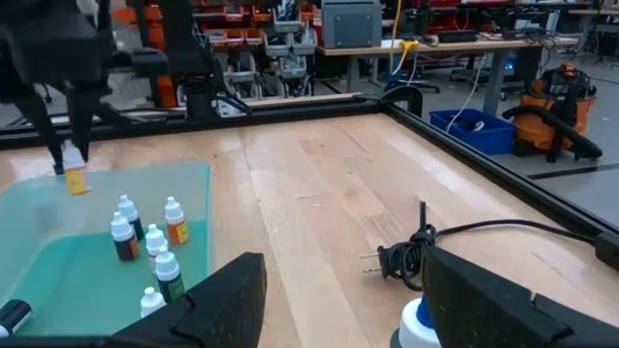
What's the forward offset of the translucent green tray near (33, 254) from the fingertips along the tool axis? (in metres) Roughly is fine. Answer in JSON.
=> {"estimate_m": 0.23}
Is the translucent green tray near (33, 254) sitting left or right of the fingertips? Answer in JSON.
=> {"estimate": "left"}
